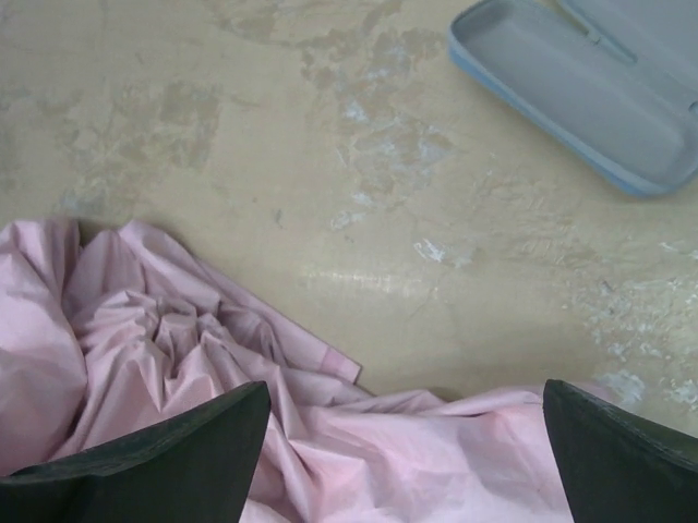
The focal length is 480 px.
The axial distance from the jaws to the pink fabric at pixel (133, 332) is 14.2 cm.
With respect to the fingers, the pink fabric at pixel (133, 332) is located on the left.
